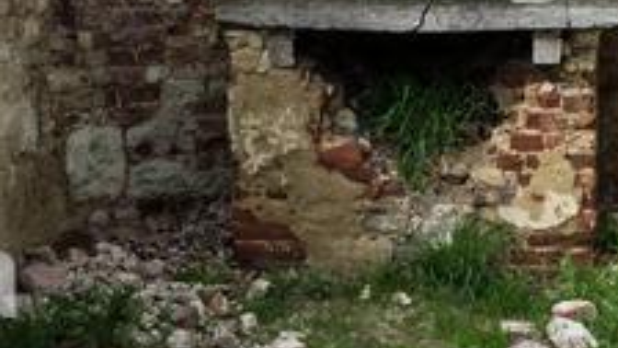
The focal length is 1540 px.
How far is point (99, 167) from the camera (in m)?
7.332
